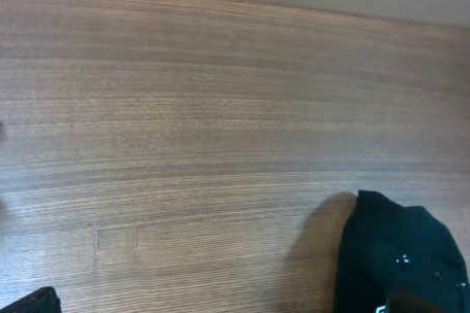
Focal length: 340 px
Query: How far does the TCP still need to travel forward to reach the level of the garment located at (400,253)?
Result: The garment located at (400,253): 19.4 cm.
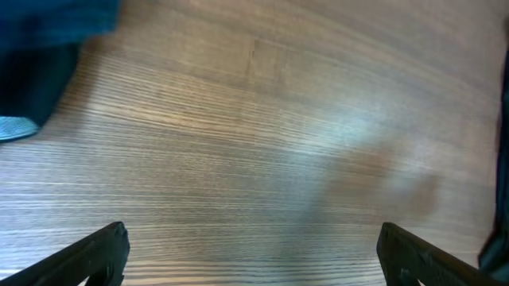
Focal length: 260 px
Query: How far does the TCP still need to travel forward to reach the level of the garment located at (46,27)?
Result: The garment located at (46,27): 9.4 cm.
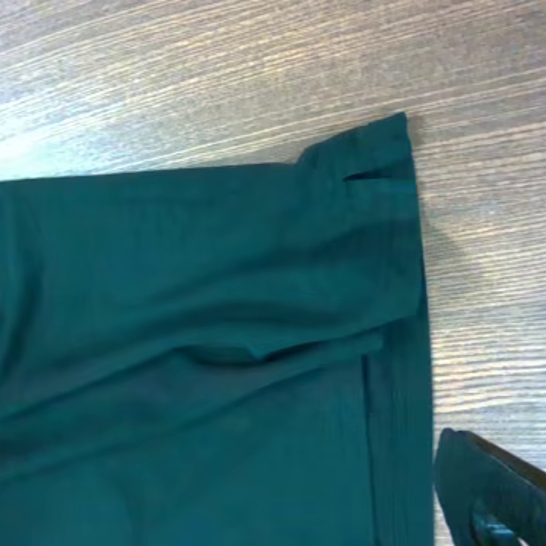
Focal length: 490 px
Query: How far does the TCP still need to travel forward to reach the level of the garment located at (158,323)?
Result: The garment located at (158,323): 19.7 cm.
